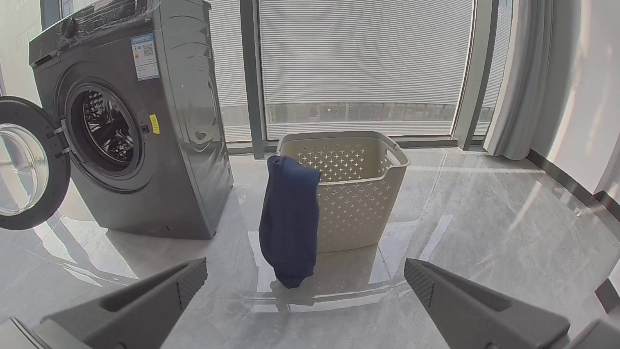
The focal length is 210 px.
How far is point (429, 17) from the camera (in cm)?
107.1
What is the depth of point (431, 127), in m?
1.46
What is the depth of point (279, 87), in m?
1.25
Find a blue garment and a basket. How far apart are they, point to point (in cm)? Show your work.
Blue garment: at (289, 222), depth: about 52.6 cm
Basket: at (349, 183), depth: about 54.5 cm
Offset across the image: about 18.4 cm
Depth offset = 54.5 - 52.6 = 1.9 cm
Total distance = sqrt(offset across the image^2 + depth offset^2) = sqrt(18.4^2 + 1.9^2) = 18.5 cm
